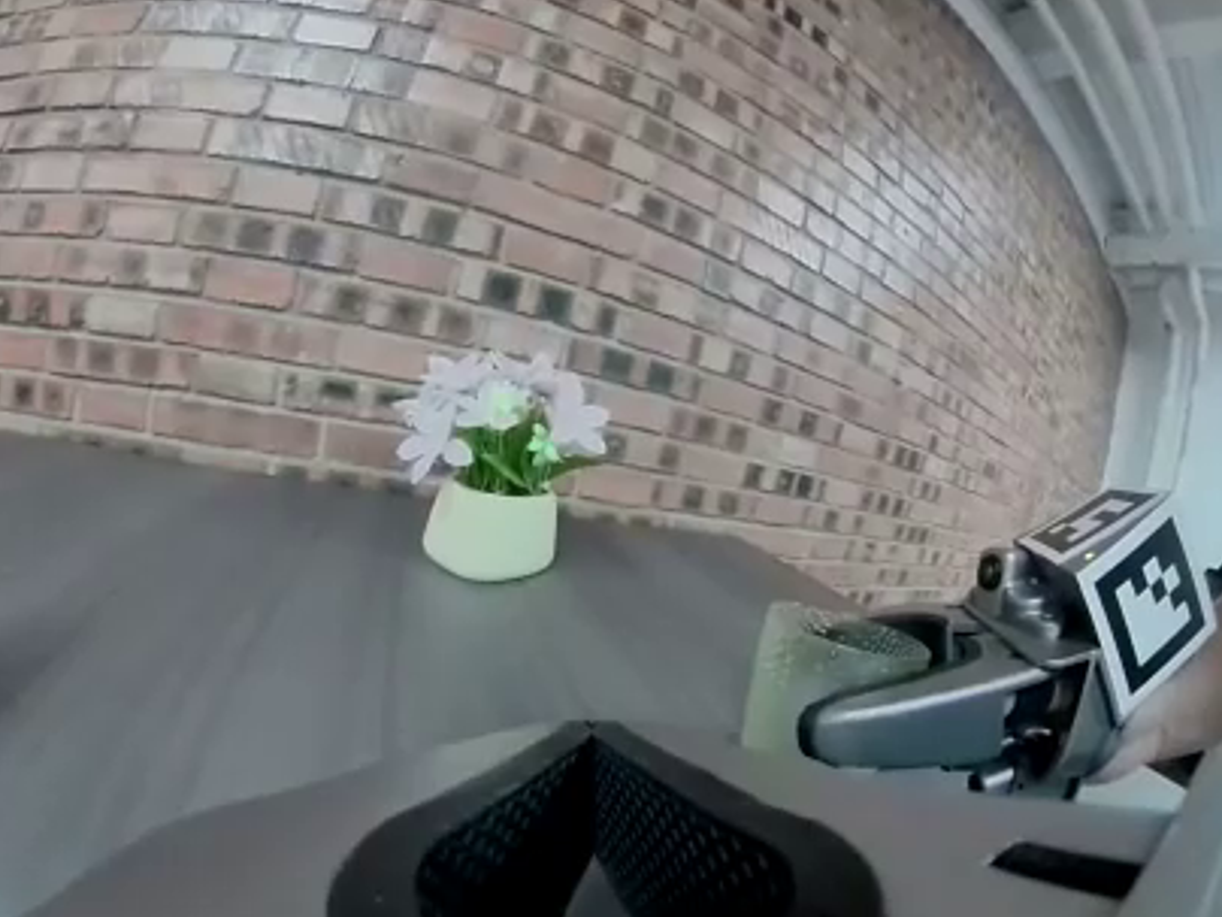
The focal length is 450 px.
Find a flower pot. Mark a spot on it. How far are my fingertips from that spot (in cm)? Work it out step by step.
Where the fingertips would meet: at (632, 696), depth ≈ 11.0 cm
Flower pot: at (476, 537), depth ≈ 38.3 cm
Forward = object depth - fingertip depth = 38.3 - 11.0 = 27.3 cm
Right of the fingertips ≈ -11.5 cm
Down from the fingertips ≈ -1.0 cm
Straight-line distance = √(forward² + right² + down²) = √(27.3² + (-11.5)² + (-1.0)²) = 29.6 cm
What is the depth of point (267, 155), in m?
0.421
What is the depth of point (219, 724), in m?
0.159
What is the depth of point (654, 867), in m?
0.072
